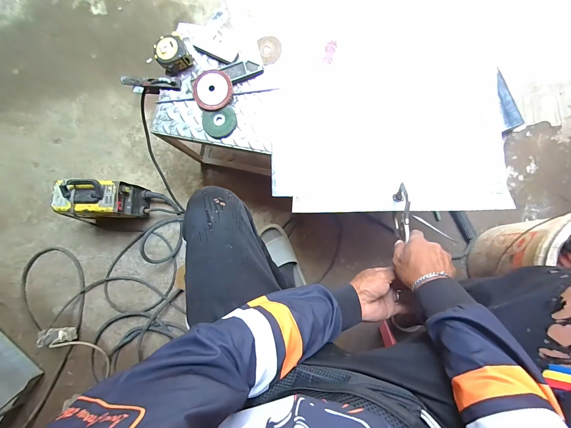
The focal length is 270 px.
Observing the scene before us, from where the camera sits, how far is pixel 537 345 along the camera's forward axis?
12.59 inches

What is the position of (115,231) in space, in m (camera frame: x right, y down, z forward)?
(-0.660, 0.070, 1.057)

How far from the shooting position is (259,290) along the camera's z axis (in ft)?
1.395

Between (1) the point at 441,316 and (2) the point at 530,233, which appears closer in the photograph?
(1) the point at 441,316

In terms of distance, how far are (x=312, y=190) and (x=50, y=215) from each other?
103.4 cm

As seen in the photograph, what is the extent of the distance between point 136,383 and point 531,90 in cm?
123.5

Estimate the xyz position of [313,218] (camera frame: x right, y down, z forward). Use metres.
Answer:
(0.094, 0.015, 0.910)

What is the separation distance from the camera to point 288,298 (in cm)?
41.7

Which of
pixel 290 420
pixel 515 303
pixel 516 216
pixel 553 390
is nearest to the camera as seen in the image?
pixel 290 420

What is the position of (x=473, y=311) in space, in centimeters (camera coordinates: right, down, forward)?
(23.4, 12.1, 33.8)

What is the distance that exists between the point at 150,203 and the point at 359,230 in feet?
2.424

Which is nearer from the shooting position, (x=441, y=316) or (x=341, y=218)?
(x=441, y=316)

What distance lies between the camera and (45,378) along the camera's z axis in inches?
36.85

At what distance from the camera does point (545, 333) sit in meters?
0.318

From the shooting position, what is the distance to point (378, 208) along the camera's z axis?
2.017ft

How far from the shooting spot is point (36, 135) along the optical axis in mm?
1066

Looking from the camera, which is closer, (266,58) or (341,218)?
(266,58)

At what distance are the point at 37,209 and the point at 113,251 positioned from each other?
0.350 meters

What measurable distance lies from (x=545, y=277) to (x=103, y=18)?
158.4 centimetres

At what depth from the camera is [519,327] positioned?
33.8 cm

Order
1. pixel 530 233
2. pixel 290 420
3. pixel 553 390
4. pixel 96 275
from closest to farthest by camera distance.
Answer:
1. pixel 290 420
2. pixel 553 390
3. pixel 530 233
4. pixel 96 275

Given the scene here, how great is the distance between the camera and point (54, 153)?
1.065 metres

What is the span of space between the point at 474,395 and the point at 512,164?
2.768 ft
